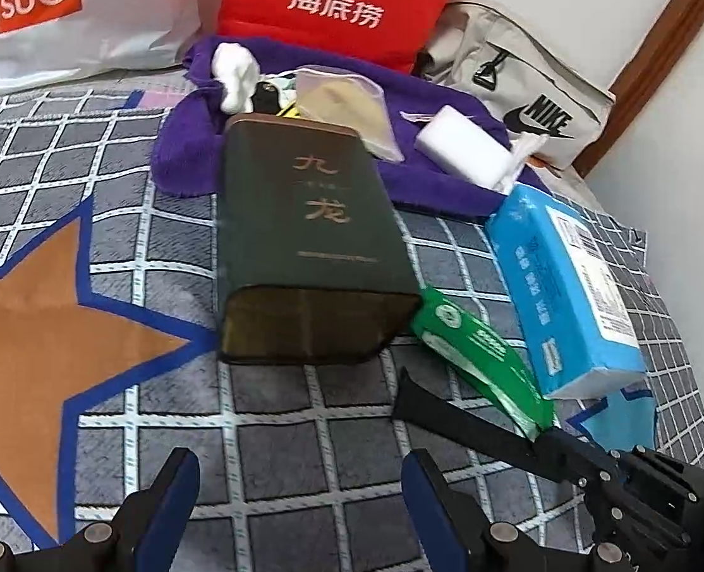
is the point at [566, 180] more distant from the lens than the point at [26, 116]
Yes
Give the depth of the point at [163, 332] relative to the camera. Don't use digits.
Six inches
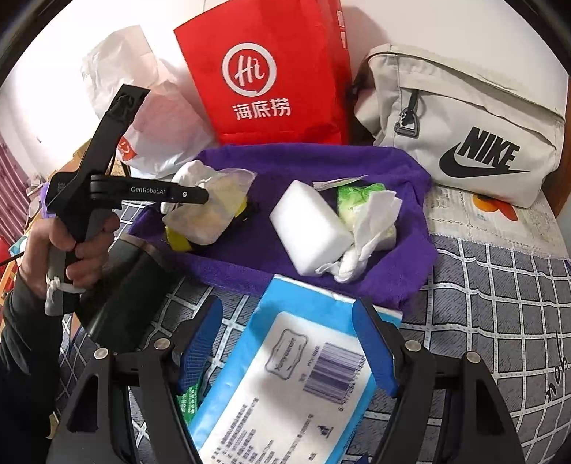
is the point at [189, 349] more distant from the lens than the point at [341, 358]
No
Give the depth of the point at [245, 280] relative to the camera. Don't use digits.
Seven inches
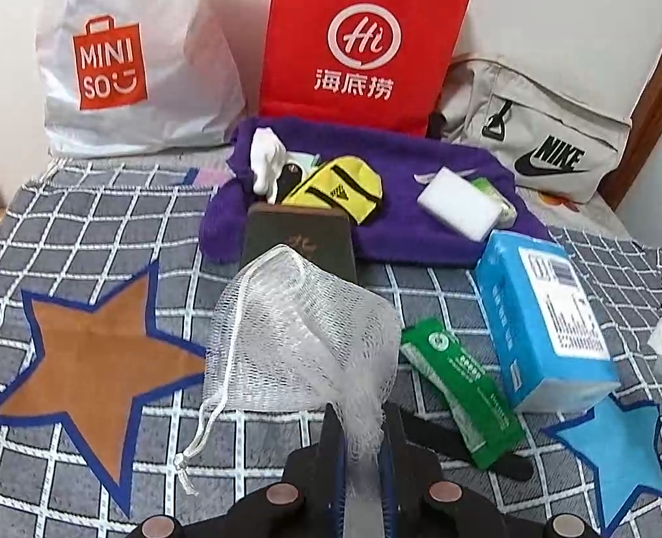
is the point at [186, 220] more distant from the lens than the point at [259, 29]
No
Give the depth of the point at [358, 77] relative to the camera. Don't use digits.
Eighteen inches
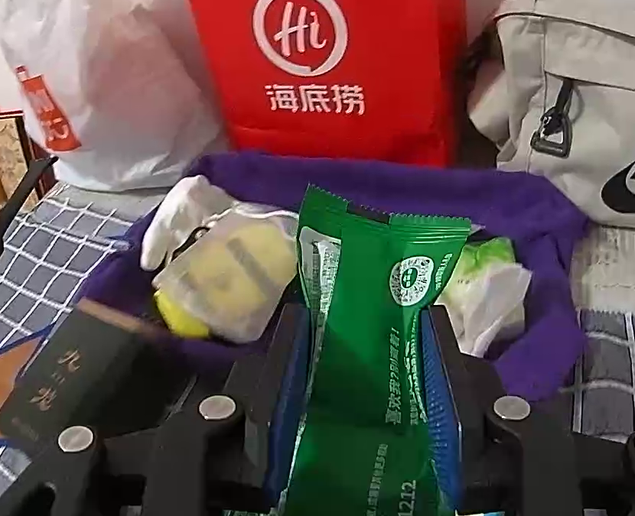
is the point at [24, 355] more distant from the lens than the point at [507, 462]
Yes
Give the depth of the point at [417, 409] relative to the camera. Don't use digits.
Four inches
